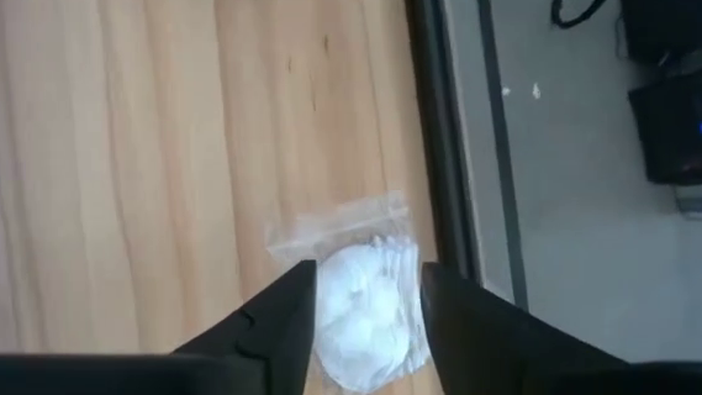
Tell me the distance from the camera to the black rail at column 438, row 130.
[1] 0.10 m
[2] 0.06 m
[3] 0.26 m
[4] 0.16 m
[3] 0.26 m
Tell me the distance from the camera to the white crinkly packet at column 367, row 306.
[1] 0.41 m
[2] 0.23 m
[2] 0.23 m
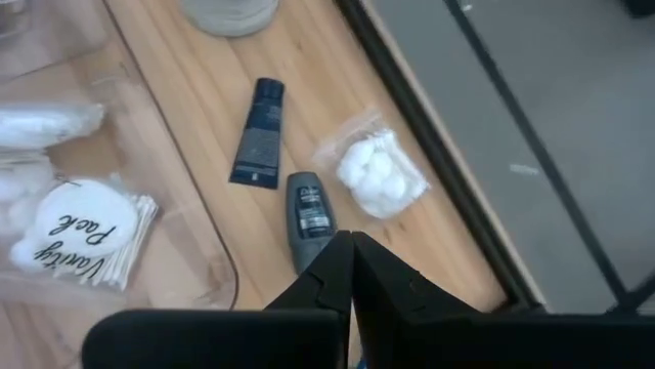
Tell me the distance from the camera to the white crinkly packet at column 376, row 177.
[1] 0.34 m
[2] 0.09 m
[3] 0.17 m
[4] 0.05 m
[1] 0.34 m
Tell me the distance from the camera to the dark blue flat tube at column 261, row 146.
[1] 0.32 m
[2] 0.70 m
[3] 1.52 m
[1] 0.32 m
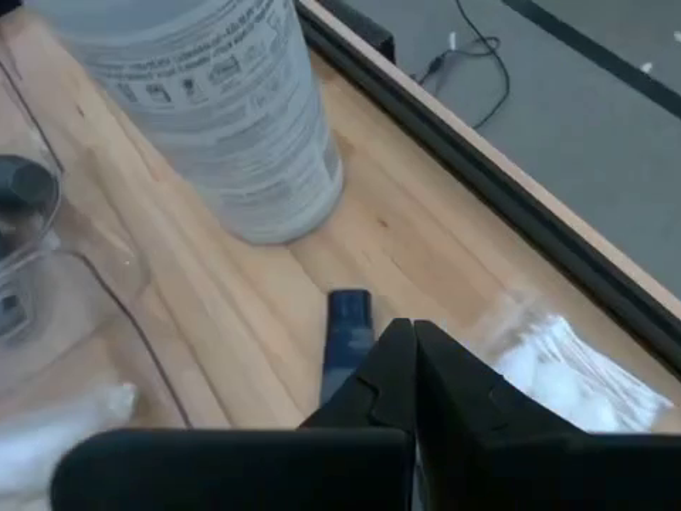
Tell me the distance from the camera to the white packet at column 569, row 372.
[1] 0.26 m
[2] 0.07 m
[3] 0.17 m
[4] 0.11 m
[1] 0.26 m
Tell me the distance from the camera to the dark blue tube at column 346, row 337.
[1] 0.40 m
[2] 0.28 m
[2] 0.28 m
